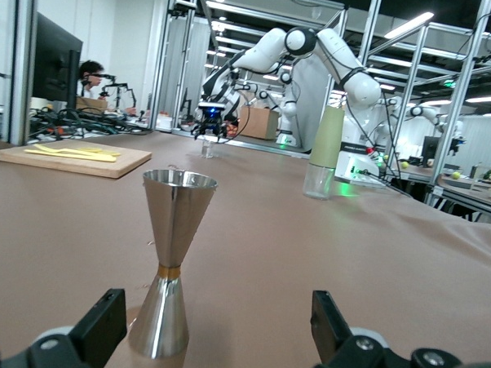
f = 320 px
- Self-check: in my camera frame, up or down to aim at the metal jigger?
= up
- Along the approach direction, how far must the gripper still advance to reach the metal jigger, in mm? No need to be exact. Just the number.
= 20
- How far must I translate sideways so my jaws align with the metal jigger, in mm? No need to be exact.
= 25 left
